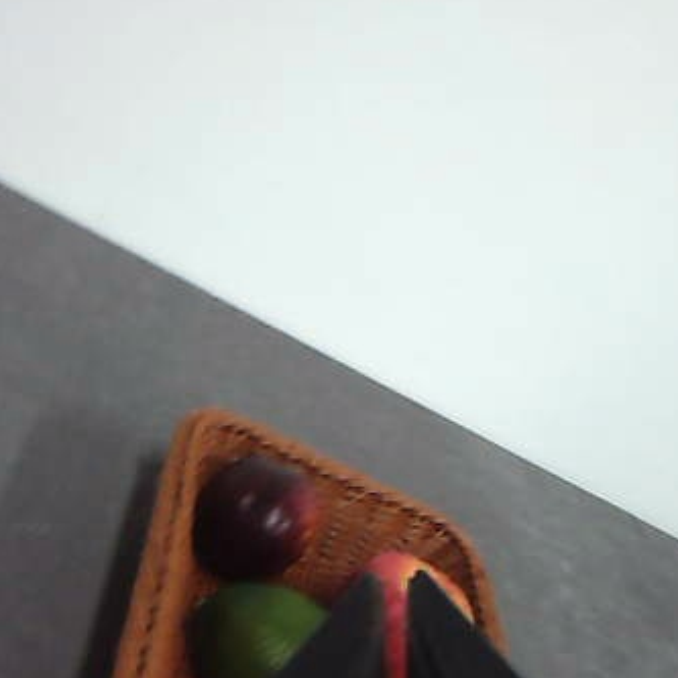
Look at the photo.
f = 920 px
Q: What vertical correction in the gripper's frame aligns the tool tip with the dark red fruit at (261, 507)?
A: Move the gripper 5.8 in down.
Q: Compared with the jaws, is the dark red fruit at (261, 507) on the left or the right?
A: Confirmed: left.
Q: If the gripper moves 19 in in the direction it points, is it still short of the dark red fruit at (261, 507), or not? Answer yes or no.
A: no
